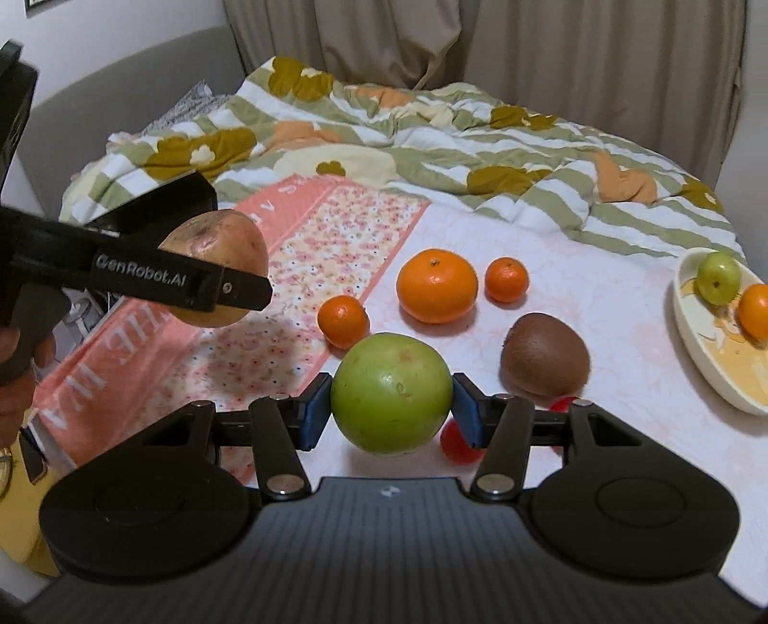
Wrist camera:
[request] Would a camera move just long enough to touch the green apple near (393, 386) be too short to touch the orange near (436, 282)?
[reply] Yes.
[request] If you spun the picture half a turn, which of the orange near (436, 282) or the green apple would sit lower in the frame?
[reply] The orange.
